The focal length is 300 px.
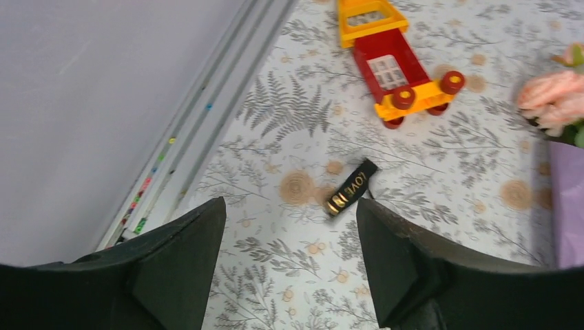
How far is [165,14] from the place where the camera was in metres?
0.343

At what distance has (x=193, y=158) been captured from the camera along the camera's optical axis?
414mm

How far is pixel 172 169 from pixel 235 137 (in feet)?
0.341

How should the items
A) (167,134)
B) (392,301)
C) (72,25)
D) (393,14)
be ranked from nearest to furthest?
(392,301), (72,25), (393,14), (167,134)

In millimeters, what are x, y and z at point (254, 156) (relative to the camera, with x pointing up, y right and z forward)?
(16, -51, 392)

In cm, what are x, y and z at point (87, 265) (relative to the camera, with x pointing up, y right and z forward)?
(-2.1, -4.4, 6.3)

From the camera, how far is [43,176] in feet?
0.946

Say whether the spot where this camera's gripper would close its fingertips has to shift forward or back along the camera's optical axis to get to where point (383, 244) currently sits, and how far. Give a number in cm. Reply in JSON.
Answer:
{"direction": "back", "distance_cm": 4.4}

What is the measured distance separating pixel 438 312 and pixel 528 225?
39.6 centimetres

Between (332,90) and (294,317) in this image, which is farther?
(332,90)

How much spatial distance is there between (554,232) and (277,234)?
34.0 cm

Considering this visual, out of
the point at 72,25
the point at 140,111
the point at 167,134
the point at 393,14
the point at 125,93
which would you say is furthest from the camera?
the point at 167,134

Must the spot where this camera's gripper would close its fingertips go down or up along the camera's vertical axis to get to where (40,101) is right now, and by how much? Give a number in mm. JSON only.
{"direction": "up", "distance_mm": 77}

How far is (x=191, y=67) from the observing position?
1.429 feet

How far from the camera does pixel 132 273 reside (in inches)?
2.64

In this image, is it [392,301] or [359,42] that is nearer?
[392,301]

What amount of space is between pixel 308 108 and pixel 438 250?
0.344 metres

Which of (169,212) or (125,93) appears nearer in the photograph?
(125,93)

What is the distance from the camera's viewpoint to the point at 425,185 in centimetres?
37.8

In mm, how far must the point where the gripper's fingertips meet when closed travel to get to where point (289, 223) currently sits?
226

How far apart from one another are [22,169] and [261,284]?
0.264 meters

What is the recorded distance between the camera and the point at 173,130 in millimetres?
439

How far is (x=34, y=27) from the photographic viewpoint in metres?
0.225

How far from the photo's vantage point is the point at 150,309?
0.246 feet

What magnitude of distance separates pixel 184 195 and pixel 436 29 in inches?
17.03

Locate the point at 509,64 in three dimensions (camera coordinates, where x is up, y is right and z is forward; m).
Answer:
(0.147, 0.308, 0.416)

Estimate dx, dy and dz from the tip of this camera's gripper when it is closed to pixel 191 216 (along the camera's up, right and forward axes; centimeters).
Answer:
(0.0, -3.6, -3.9)
